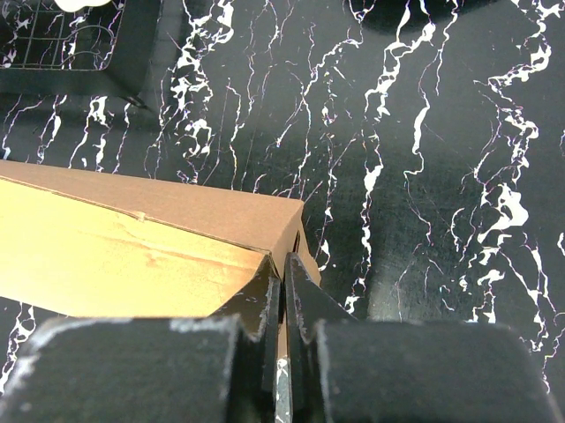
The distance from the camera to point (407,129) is 33.4 centimeters.
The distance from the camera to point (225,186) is 35.6 centimeters.
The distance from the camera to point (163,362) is 3.1 centimeters.
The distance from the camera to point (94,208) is 16.7 centimeters.
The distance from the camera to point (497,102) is 32.3 centimeters.
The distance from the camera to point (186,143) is 37.2 centimeters.
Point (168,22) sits 40.3 centimeters from the camera.
